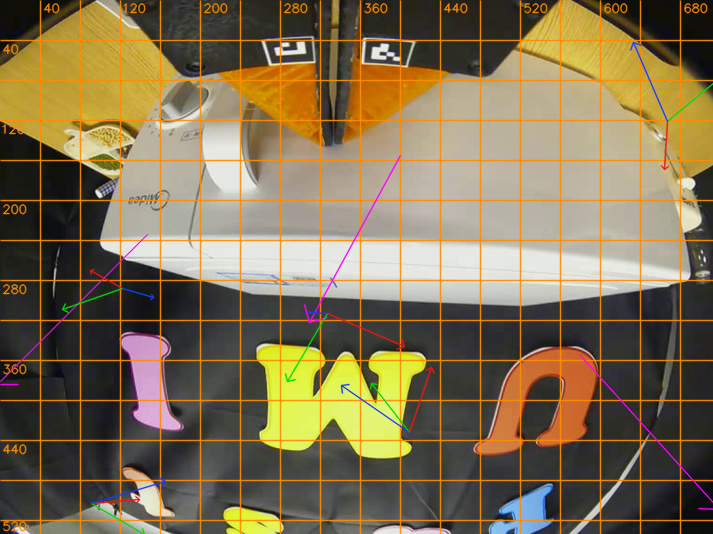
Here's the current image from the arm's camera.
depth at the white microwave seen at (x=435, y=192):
12.6cm
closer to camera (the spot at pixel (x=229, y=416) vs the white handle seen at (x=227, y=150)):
the white handle seen at (x=227, y=150)
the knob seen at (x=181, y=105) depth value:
13.2cm
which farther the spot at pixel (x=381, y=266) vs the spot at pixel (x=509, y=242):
the spot at pixel (x=381, y=266)
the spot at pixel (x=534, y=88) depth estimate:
14.1cm
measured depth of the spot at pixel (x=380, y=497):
51.9cm
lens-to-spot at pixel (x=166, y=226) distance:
12.5cm
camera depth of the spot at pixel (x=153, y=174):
13.0cm
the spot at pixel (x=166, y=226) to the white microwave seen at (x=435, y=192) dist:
12.7cm
